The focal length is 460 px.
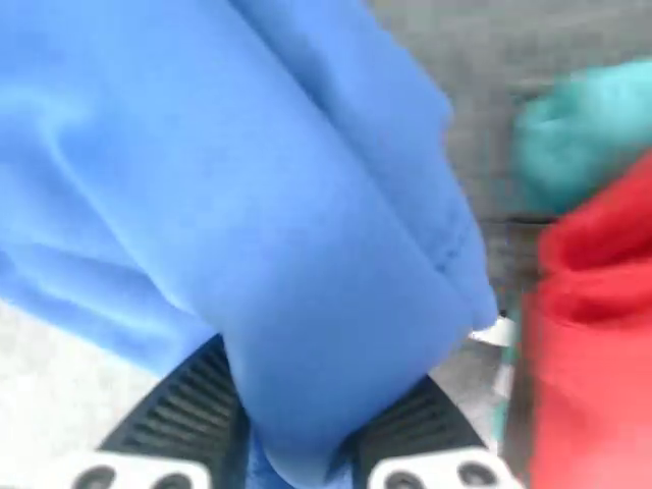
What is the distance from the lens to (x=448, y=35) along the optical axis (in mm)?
137

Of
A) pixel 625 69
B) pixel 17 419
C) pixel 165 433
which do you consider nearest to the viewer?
pixel 165 433

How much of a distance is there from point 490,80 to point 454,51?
0.049ft

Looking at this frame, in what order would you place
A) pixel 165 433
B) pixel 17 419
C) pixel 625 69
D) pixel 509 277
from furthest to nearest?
pixel 17 419, pixel 509 277, pixel 625 69, pixel 165 433

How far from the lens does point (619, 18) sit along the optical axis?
0.13 metres

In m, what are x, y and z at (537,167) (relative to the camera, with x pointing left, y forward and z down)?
(-0.067, 0.143, -0.022)

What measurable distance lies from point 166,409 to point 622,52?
155 mm

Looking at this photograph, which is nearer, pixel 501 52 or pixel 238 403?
pixel 238 403

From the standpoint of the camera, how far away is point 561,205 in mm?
146

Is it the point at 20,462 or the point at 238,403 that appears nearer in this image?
the point at 238,403

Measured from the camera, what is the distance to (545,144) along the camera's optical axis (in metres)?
0.14

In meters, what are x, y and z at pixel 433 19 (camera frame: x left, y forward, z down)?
(-0.033, 0.135, -0.064)

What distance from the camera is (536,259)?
0.18m

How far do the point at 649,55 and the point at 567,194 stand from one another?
0.05 m

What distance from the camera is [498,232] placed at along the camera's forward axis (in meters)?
0.17

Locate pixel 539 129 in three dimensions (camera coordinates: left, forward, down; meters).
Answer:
(-0.065, 0.139, -0.033)

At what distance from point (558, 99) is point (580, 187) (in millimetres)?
27

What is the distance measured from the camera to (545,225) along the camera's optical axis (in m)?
0.17

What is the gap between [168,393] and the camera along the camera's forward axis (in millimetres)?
91

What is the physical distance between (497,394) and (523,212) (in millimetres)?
97

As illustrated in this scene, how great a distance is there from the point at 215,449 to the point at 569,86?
5.18 inches

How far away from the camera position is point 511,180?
0.16 metres
